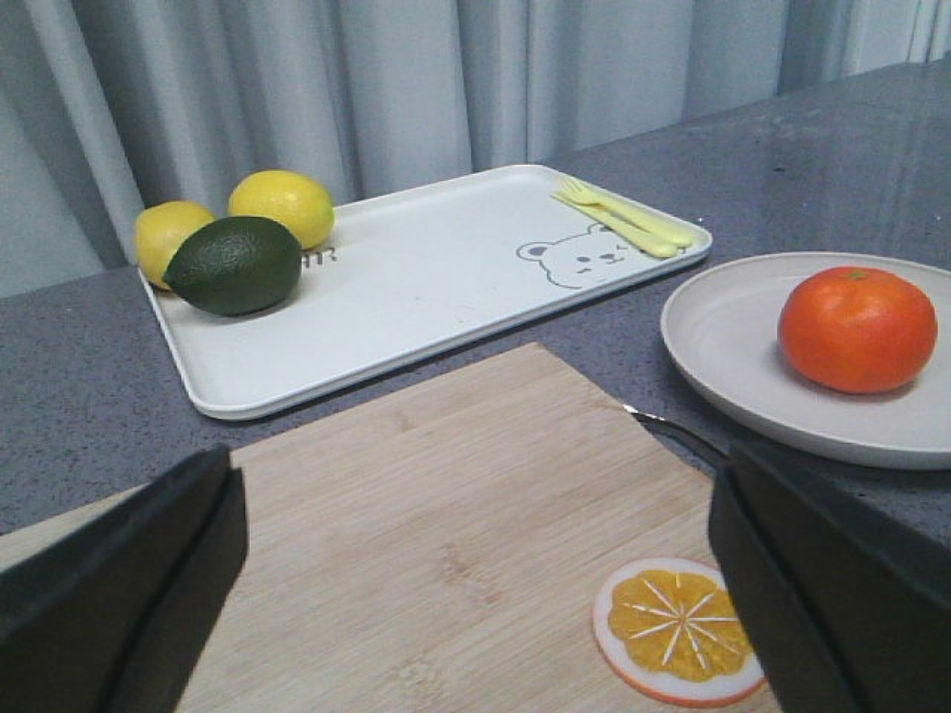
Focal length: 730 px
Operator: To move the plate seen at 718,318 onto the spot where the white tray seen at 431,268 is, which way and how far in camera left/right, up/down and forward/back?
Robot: 18.2 cm to the left, 3.9 cm up, 9.6 cm forward
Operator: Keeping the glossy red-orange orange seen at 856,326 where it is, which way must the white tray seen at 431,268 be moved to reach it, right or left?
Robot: Right
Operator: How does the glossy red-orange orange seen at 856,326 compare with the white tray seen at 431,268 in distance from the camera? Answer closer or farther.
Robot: Closer
